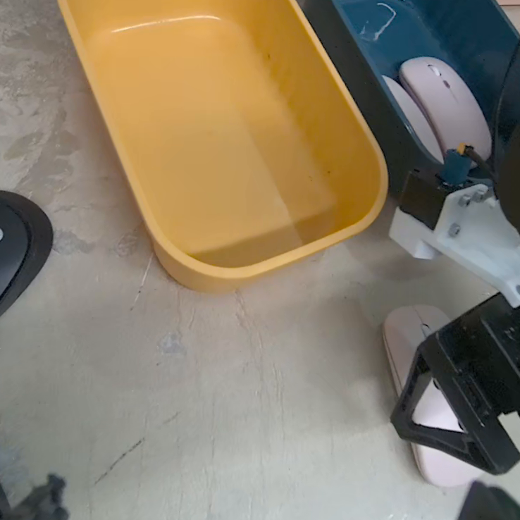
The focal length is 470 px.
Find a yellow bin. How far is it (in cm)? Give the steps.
Position in the image: (237, 129)
Opposite edges: (111, 138), (324, 54)
Span in pixels = sqrt((324 - 111)**2 + (138 - 54)**2) = 229 px
Actual span ~ 16.1 cm
Depth = focal length * actual span / span in pixels = 470 * 16.1 / 229 = 33.0 cm
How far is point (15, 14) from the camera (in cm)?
35.9
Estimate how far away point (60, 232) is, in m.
0.304
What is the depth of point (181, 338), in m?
0.298
